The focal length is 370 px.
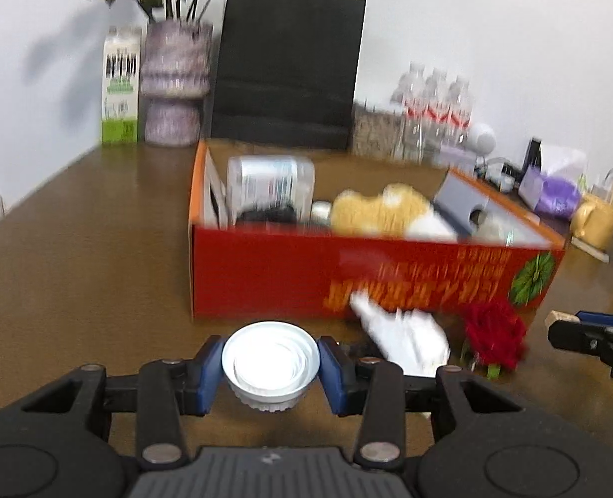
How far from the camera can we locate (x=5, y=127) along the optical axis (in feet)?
2.142

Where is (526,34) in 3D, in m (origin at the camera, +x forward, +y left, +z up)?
(0.724, -0.587, 0.551)

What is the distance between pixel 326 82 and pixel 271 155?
12.41 inches

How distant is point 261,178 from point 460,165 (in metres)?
0.542

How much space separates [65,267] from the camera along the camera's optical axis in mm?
266

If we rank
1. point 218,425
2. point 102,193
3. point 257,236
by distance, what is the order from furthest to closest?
point 102,193
point 257,236
point 218,425

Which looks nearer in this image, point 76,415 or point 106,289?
point 76,415

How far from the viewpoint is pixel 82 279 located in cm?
25.8

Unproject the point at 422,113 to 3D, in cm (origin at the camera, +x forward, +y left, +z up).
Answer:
(74.5, -25.5, 29.2)

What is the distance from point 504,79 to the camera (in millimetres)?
779

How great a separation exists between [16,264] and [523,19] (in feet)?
3.664

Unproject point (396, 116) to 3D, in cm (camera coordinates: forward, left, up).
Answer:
(69.2, -18.2, 26.0)

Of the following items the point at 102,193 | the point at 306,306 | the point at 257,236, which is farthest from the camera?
the point at 102,193

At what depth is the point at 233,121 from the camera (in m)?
0.649

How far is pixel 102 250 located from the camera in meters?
0.300

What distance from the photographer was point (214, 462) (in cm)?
5.5

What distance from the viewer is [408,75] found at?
2.430 ft

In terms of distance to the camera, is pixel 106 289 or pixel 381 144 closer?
pixel 106 289

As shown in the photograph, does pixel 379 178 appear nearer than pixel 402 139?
Yes

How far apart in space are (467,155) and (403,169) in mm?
357

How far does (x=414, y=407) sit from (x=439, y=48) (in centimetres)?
85.7

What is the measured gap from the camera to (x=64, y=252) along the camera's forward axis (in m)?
0.286

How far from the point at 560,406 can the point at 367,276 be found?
0.180 m
